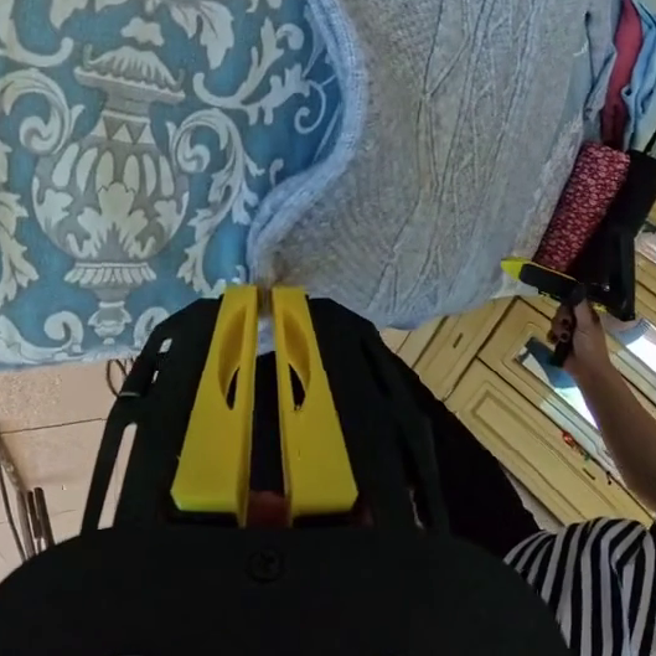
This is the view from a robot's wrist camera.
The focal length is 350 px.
- pixel (123, 91) camera depth (cm): 9.0
- depth reading for pixel (174, 137) (cm): 11.4
- 3D dist pixel (252, 196) to pixel (79, 455) (cm): 104.7
- camera depth of pixel (107, 174) (cm): 10.3
- nearer to lens (pixel (5, 422) / pixel (79, 455)): pixel (5, 422)
- range to pixel (252, 196) (cm): 15.6
- pixel (208, 268) distance from lens (cm): 16.3
- distance pixel (5, 422) to pixel (208, 268) (cm): 86.1
